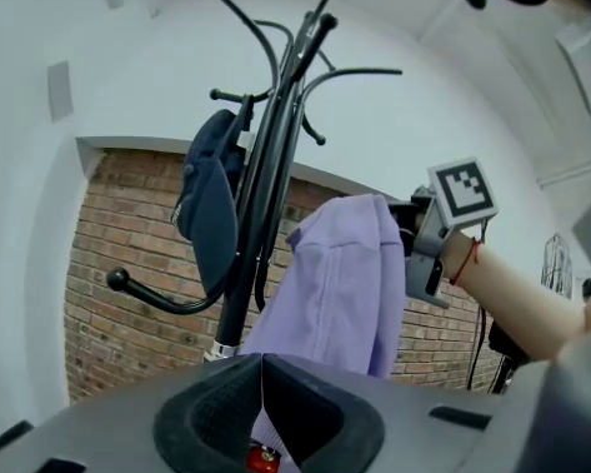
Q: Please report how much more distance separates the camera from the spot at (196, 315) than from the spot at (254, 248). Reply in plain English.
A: The gap is 32.5 centimeters.
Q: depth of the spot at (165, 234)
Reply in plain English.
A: It's 56.1 centimeters away.
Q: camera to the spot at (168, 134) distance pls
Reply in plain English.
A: That's 48.2 centimeters.
